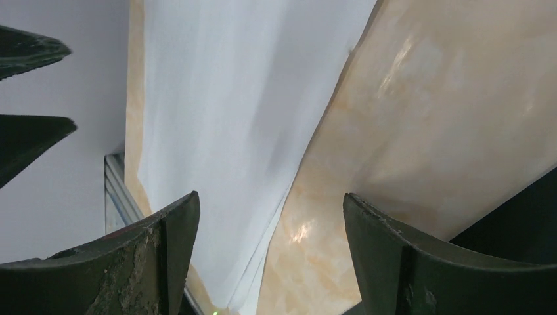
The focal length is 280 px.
### What depth would a depth sensor at the camera report for pixel <35, 200> in cm? Leave out the unit.
43.7

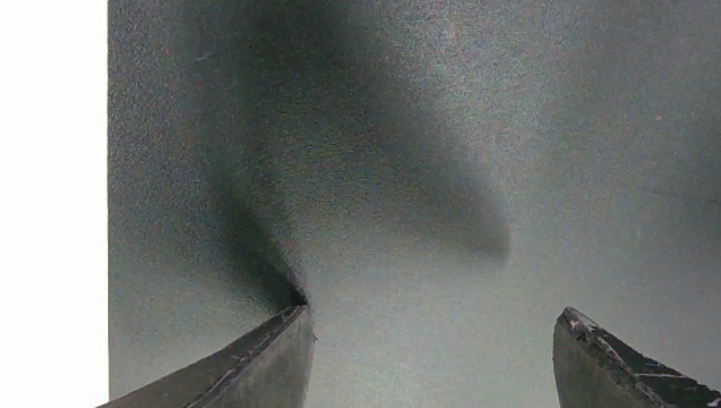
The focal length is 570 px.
### What depth would a depth sensor at the camera report for pixel <232, 81> in cm? Leave out the unit.
12.0

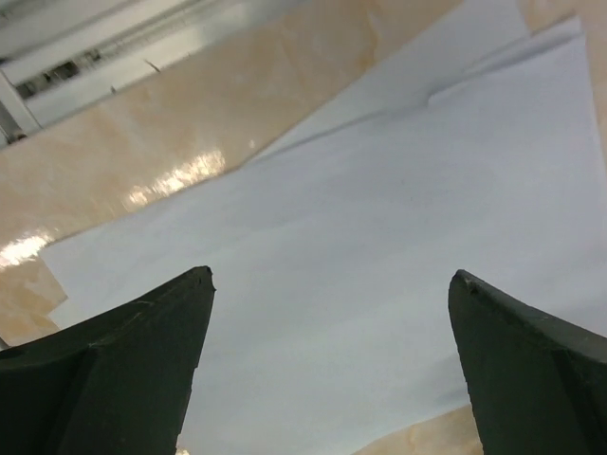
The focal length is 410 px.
### What depth would a depth sensor at the camera report for pixel <79, 313> in cm? Leave out the unit.
24.5

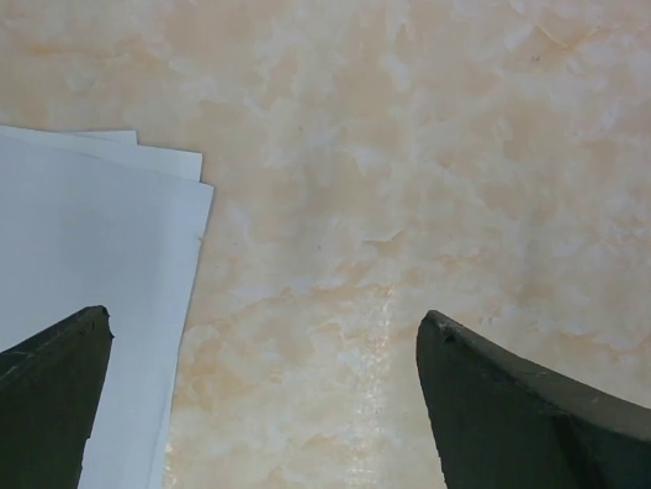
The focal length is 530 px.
### What depth would a depth sensor at the camera report for pixel <434, 221> in cm? Leave out the unit.
34.9

